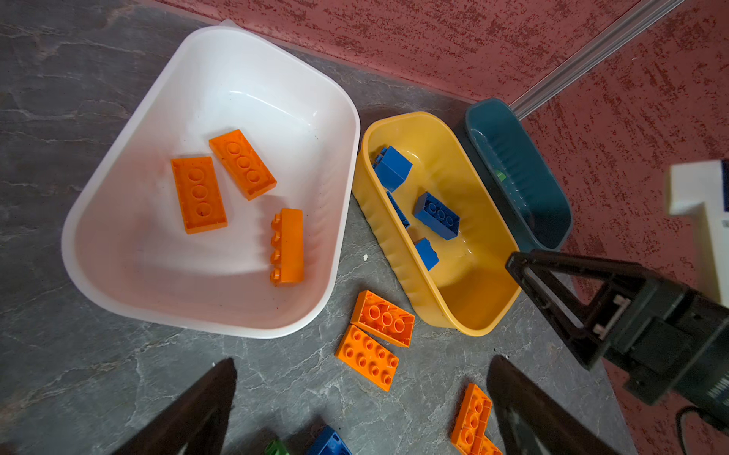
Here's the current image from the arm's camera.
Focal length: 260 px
### Answer with one object name: which is closer to the gripper's fingertips, the blue brick located at (391,165) or the white container located at (160,275)?
the white container

### what side of the orange brick located at (198,192) is the gripper on, horizontally speaking, in this image?
right

### Vertically in the image, from the white container located at (160,275) to the orange brick located at (198,192): up or down?
up

